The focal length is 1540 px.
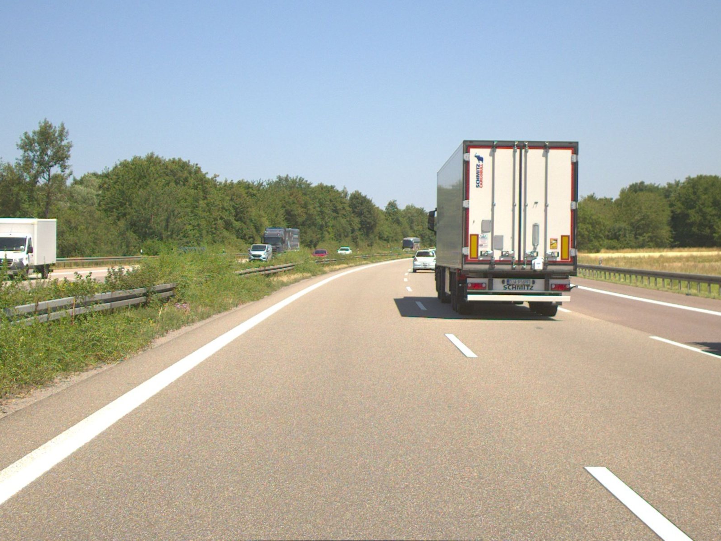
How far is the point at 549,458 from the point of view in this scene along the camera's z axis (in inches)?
447

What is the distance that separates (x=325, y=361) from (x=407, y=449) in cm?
880

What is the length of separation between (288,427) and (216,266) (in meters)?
31.3

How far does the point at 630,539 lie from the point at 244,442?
4.64m

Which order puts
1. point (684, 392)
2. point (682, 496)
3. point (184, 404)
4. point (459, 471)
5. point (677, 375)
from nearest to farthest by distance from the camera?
point (682, 496), point (459, 471), point (184, 404), point (684, 392), point (677, 375)

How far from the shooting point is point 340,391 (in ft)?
54.4

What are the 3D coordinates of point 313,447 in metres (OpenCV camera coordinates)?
(-0.36, 1.35, 11.91)

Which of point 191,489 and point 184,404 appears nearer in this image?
point 191,489

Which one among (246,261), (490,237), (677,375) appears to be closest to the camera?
(677,375)

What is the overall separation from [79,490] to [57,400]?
18.6 feet

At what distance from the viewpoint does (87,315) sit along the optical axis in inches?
882

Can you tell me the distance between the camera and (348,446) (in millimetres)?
11937

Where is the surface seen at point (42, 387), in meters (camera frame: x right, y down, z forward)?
(-3.40, 1.24, 16.47)

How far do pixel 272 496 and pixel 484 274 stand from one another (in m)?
26.2

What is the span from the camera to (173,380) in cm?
1789

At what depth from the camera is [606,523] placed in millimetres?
8723

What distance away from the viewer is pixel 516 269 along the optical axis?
110ft

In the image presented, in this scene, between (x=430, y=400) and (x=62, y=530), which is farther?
(x=430, y=400)

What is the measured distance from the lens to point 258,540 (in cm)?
802

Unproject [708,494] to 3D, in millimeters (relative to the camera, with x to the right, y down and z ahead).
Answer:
(2203, 1408, 9804)

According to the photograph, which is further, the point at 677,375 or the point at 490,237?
the point at 490,237

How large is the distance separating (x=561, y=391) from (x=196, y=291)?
2309cm

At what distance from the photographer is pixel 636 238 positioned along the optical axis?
1320 inches
